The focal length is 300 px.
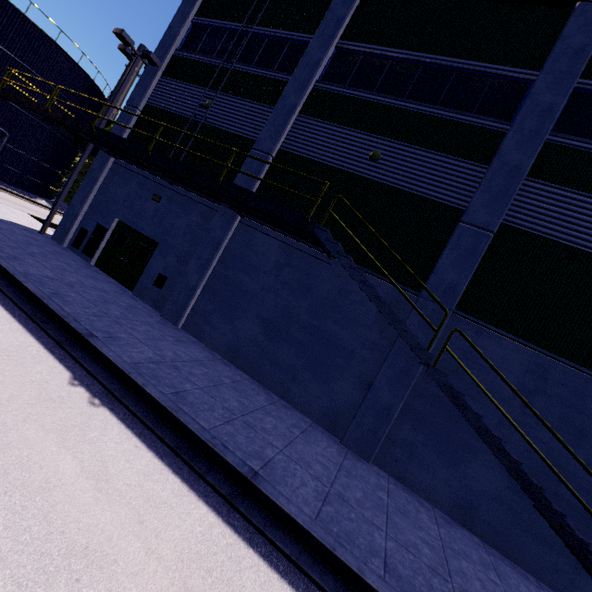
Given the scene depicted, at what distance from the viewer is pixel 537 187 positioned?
846 cm

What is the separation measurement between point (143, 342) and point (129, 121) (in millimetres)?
11816

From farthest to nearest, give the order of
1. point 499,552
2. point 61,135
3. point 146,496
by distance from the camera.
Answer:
1. point 61,135
2. point 499,552
3. point 146,496

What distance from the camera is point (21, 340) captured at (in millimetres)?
5941

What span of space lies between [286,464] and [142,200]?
12398 mm

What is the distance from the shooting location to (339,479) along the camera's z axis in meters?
6.66

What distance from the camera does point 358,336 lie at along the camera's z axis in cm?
927

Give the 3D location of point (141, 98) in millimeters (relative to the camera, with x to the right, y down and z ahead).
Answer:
(-7329, -9398, 14086)

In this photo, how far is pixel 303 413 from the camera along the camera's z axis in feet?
30.7

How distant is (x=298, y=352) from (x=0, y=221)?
45.3 feet

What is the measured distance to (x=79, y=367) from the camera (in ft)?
20.0

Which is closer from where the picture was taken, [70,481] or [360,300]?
[70,481]

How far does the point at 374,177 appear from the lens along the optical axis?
1003 centimetres

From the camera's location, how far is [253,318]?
34.4 feet

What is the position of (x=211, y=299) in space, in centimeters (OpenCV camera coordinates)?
(-319, 12, 1117)

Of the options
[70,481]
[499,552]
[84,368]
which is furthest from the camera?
[499,552]

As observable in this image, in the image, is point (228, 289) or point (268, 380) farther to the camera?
point (228, 289)

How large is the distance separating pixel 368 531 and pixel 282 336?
227 inches

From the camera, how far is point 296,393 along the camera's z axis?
9555mm

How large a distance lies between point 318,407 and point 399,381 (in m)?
2.59

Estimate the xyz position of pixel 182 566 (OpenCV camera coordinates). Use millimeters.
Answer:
(-1323, 3158, 3455)

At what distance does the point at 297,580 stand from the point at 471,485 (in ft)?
19.5

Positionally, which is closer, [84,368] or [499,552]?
[84,368]
